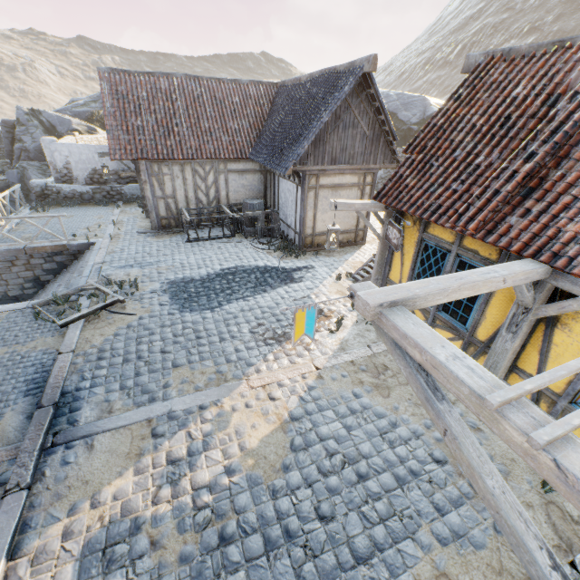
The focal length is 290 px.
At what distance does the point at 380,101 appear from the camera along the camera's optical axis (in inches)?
369

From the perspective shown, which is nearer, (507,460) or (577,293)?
(577,293)

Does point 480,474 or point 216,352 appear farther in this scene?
point 216,352

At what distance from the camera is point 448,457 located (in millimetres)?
4527

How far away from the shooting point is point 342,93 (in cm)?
874

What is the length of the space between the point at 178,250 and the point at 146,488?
8.61 m

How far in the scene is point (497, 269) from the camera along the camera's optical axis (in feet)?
11.8

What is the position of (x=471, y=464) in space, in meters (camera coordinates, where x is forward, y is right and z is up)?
(2.24, 1.40, -1.35)

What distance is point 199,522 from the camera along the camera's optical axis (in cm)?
369

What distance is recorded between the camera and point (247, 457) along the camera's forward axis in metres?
4.42

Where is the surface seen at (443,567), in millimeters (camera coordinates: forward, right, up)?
(3391, 1796, -3248)

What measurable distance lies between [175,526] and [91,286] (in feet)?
22.9

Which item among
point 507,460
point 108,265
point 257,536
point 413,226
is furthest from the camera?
point 108,265

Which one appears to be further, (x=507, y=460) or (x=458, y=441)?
(x=507, y=460)

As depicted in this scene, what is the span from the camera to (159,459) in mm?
4344

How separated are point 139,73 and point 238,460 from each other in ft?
49.9

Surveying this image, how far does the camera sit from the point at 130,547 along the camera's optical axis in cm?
345

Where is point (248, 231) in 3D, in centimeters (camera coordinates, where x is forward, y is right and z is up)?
(1239, -176, 250)

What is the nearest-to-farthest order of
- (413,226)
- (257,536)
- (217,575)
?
1. (217,575)
2. (257,536)
3. (413,226)

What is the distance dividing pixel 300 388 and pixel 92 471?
11.3 feet

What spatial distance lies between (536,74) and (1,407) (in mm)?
11150

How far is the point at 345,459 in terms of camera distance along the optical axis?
4438 mm

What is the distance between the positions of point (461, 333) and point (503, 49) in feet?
19.2
